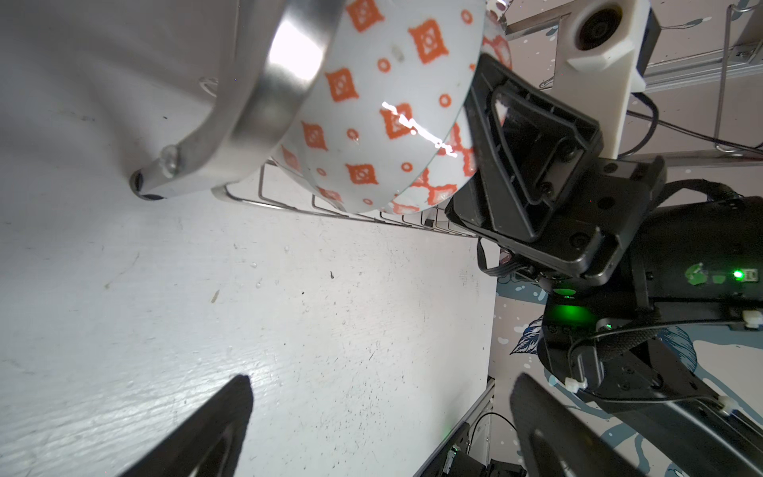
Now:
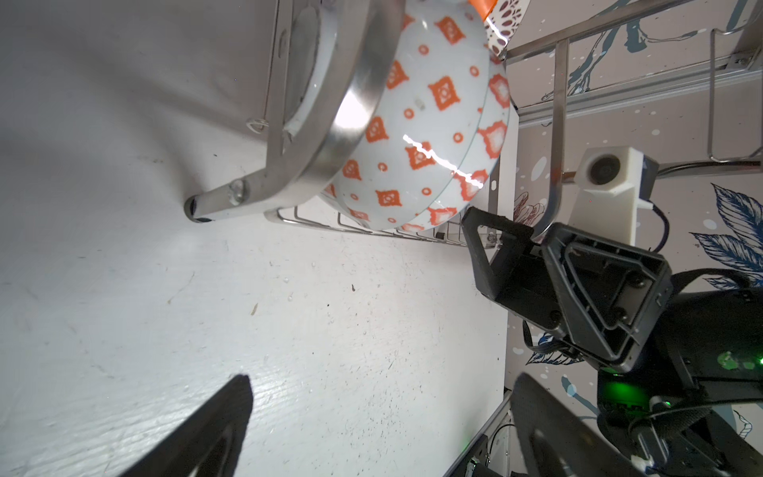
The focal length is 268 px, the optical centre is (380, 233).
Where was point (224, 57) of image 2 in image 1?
[176, 0]
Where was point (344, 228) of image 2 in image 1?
[319, 211]
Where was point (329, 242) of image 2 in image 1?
[305, 225]
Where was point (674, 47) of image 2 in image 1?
[678, 35]
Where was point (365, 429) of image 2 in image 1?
[342, 421]
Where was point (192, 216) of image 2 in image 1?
[138, 192]
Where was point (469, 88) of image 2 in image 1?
[459, 38]
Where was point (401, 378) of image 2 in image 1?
[383, 369]
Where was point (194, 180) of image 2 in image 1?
[137, 145]
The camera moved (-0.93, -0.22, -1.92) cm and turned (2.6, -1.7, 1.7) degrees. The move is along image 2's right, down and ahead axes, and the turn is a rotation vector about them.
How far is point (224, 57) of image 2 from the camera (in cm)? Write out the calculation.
Same point in image 1: (176, 0)
Lens distortion: small, but non-square pixels can throw off triangulation
Depth by eye: about 17.4 cm
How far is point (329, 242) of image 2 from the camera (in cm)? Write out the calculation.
Same point in image 1: (305, 225)
Lens distortion: small
Without the rotation = (305, 225) rotated by (-2.6, 1.7, -1.7) degrees = (313, 239)
Disparity in x = 313 - 329 = -16 px
Pixels from centre = 313 - 380 = -67 px
Depth = (focal length * move right - pixels from centre * move ahead) / disparity = (268 * (-0.93) - (-67) * (-1.92)) / (-16) = (-249.24 - 128.64) / (-16) = -377.88 / (-16) = 23.6 cm
